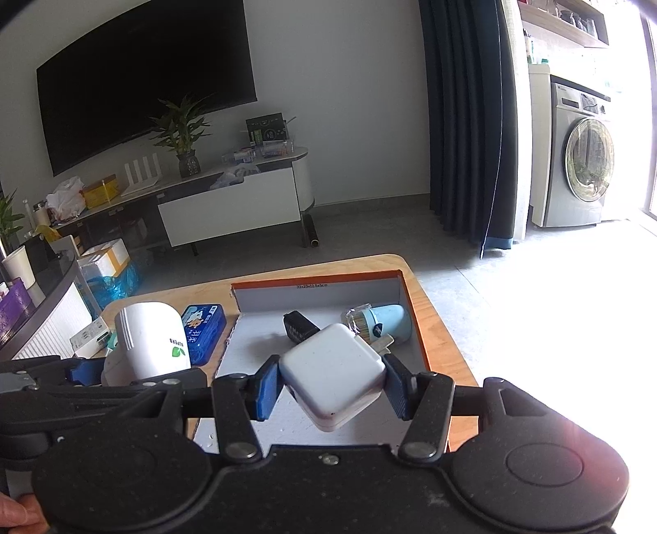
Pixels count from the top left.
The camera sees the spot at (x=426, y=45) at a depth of 109 centimetres.
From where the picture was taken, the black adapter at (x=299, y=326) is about 33 centimetres away.
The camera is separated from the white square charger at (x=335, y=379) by 12 centimetres.
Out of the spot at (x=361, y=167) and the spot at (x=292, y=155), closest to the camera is the spot at (x=292, y=155).
